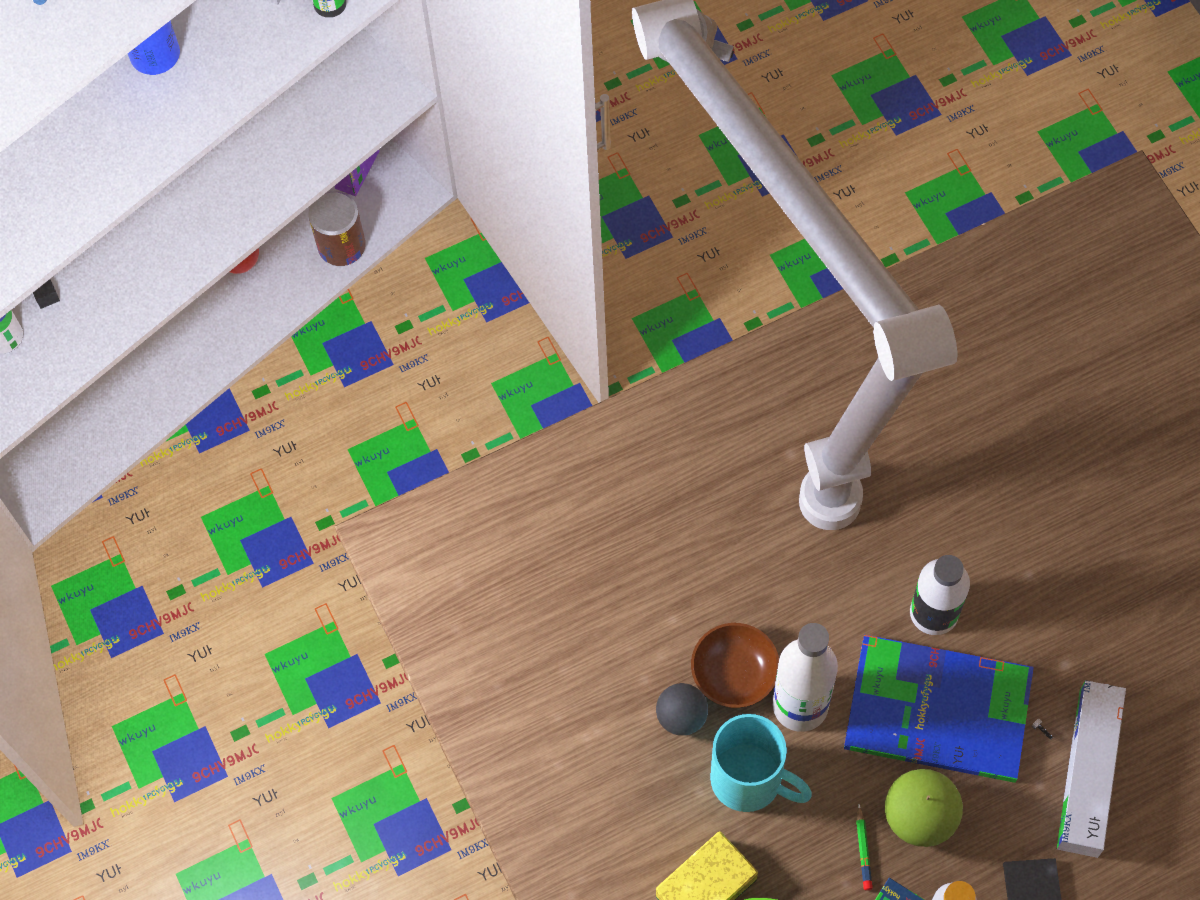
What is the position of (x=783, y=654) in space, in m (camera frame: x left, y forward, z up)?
(-0.187, 2.410, -0.208)

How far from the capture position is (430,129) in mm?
3522

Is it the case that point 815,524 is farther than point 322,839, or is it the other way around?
point 322,839

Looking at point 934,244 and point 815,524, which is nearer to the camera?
point 815,524

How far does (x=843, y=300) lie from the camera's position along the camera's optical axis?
107.25 inches

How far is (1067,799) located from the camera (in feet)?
8.073

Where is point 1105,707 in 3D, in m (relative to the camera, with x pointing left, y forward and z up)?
(-0.532, 2.492, -0.271)

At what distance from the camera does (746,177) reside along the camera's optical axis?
144.98 inches

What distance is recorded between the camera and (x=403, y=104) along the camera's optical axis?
11.117 feet

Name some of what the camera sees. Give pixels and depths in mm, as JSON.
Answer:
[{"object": "sponge", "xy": [710, 874], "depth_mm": 2436}, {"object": "bowl", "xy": [735, 665], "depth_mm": 2554}]

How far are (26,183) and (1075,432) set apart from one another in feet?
4.430

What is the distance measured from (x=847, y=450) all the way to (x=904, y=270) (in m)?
0.428

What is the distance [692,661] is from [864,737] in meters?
0.199

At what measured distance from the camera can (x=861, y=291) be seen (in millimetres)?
2052

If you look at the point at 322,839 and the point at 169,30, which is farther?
the point at 322,839

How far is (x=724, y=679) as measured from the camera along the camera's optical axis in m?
2.549

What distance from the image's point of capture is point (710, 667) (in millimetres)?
2553

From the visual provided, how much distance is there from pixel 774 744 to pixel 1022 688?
28.1 centimetres
